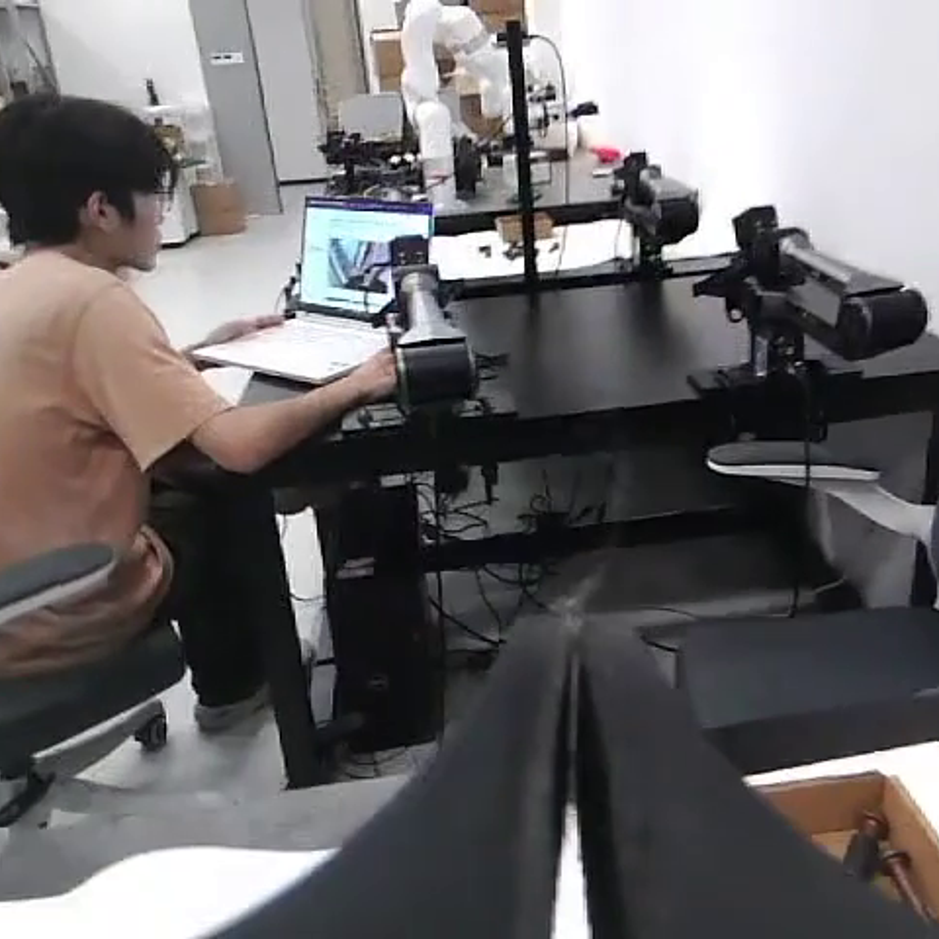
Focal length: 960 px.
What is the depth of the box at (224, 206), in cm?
618.9
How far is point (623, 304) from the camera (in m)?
1.99
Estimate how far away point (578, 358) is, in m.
1.67
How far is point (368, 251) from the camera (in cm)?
182.7
